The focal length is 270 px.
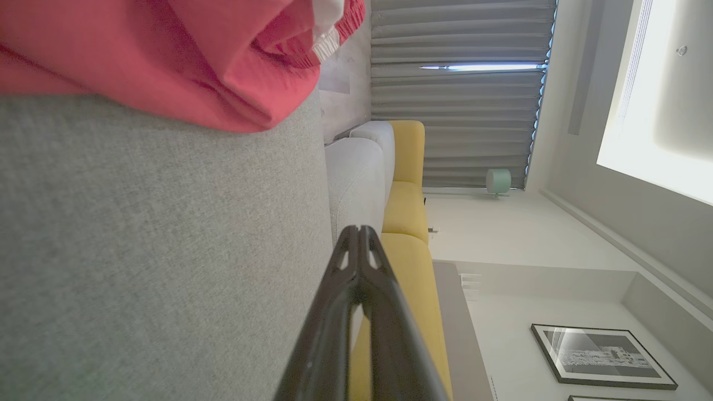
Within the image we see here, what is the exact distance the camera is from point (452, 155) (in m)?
3.607

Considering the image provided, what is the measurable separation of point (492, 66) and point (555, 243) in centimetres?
220.2

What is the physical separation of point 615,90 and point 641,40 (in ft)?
1.369

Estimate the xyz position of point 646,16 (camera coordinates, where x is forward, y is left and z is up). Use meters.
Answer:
(2.018, -2.361, 1.593)

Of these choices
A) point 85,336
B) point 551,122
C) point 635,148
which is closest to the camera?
point 85,336

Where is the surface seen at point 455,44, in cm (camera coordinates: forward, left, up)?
(314.1, -117.1, 197.2)

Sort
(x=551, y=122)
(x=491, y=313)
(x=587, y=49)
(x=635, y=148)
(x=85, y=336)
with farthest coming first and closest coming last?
1. (x=551, y=122)
2. (x=587, y=49)
3. (x=635, y=148)
4. (x=491, y=313)
5. (x=85, y=336)

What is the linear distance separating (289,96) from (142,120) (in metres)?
0.090

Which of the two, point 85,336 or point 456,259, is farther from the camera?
point 456,259

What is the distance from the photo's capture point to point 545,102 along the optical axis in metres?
3.179

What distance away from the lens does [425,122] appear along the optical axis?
3498mm

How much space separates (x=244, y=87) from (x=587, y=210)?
11.688 ft

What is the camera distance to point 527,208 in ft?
9.831

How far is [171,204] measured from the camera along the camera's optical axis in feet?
0.421

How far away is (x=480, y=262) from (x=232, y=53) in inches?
85.25

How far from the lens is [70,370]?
9.1 cm

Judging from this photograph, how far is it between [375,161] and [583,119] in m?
2.980

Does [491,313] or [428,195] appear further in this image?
[428,195]

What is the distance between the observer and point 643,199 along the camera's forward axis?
2070 millimetres

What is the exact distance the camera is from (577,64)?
9.761 ft

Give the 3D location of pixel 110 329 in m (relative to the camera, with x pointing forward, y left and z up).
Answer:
(0.104, 0.098, -0.047)

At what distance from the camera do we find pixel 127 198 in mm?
108
